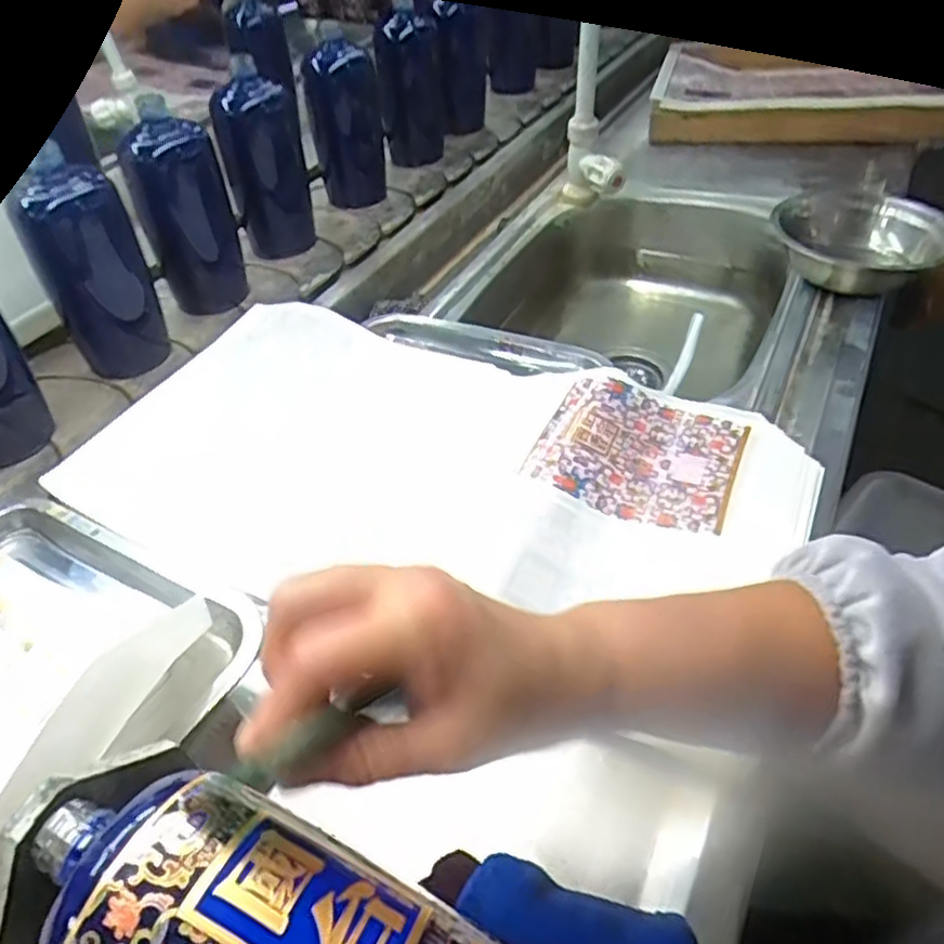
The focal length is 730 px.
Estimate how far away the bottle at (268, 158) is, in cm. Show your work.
Opposite edges: (235, 57), (283, 258)
Physical size ≈ 22.3 cm
Apparent size = √((283 - 235)² + (258 - 57)²) = 207 px
Distance = focal length · physical size / apparent size = 730 · 22.3 / 207 = 78.6 cm
